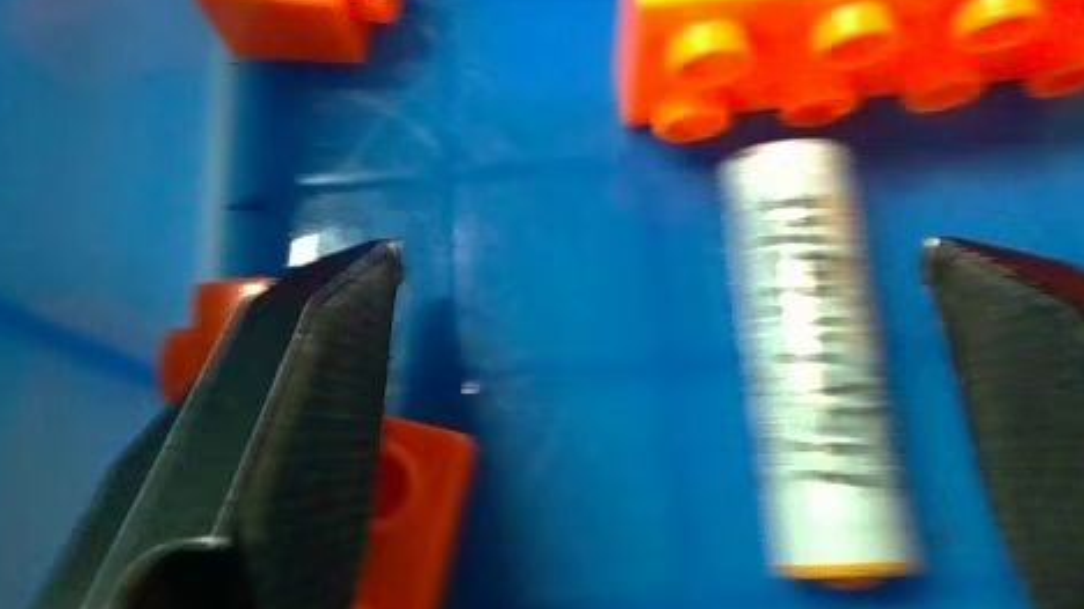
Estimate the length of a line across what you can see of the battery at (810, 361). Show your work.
Physical size ~ 4.9 cm
Opposite edges: (772, 141), (848, 582)
Size in the image = sqrt((848 - 772)**2 + (582 - 141)**2) = 448 px
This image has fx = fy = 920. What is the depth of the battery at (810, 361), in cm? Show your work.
Depth = focal length * physical size / size in the image = 920 * 4.9 / 448 = 10.1 cm
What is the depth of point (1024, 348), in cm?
8.0
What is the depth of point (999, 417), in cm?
8.5
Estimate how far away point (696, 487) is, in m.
0.10
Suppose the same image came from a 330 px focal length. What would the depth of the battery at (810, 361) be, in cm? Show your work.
Depth = focal length * physical size / size in the image = 330 * 4.9 / 448 = 3.6 cm
